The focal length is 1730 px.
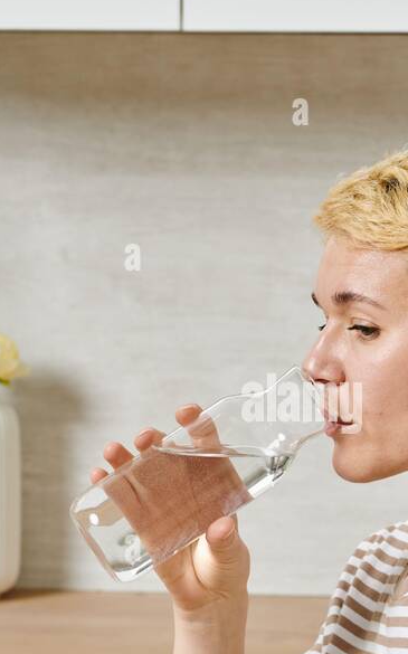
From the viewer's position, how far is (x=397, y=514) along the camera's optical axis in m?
2.47

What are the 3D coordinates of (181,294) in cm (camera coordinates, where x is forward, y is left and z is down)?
(252, 3, -5)

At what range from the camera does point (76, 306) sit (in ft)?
8.34

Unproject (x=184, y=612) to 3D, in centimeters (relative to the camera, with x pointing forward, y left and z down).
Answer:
(126, 1, 21)

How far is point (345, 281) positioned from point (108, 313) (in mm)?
1325

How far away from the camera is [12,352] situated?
8.01 ft

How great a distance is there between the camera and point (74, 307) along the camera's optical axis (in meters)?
2.54

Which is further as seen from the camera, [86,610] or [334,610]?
[86,610]

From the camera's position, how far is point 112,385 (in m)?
2.54

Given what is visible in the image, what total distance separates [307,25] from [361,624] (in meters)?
1.04

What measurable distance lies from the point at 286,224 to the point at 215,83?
22cm

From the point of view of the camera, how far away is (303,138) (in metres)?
2.49

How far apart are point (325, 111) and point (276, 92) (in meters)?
0.08

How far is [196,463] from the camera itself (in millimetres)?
1236

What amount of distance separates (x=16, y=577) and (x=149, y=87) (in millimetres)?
726

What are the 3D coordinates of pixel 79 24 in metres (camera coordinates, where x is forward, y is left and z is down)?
(2.16, 0.15, -0.37)

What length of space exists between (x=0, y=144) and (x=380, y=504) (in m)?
0.76

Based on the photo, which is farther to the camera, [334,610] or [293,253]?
[293,253]

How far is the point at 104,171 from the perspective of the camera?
253 centimetres

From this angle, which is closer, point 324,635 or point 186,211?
point 324,635

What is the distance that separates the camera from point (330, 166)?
249 cm
